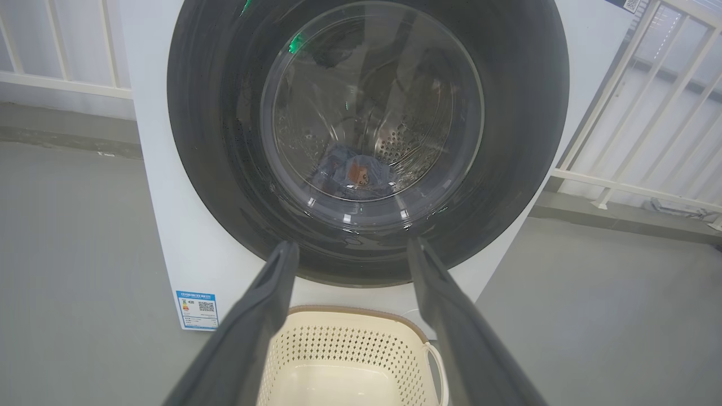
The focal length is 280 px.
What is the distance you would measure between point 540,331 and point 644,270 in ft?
2.477

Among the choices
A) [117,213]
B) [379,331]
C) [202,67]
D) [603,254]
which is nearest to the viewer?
[202,67]

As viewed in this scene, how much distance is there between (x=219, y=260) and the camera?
0.456m

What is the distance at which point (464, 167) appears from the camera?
1.318ft

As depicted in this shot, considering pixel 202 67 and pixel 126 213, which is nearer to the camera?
pixel 202 67

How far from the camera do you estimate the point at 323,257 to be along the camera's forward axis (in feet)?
1.393

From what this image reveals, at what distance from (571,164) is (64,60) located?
2030mm

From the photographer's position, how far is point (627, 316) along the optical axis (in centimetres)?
81.9

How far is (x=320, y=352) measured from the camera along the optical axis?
0.549m

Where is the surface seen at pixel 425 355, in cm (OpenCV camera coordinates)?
(11.4, 27.6, 48.2)

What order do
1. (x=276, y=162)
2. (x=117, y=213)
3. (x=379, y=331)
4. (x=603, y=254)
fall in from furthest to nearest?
(x=603, y=254), (x=117, y=213), (x=379, y=331), (x=276, y=162)

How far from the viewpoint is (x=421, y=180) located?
455mm

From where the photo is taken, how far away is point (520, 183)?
37.5 cm

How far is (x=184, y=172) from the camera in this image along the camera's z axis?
14.67 inches

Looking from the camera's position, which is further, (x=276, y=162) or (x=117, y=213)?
(x=117, y=213)

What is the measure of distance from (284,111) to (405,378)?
515 mm

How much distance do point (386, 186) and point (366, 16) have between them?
26.4 cm

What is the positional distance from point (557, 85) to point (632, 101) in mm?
1194

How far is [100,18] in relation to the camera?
82.3 cm

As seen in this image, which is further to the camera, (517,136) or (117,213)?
(117,213)

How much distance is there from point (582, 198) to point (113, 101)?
2072 mm

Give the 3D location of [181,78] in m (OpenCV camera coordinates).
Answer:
(-0.184, -0.123, 0.281)

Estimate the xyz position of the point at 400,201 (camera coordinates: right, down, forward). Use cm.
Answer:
(6.9, 0.6, 46.8)
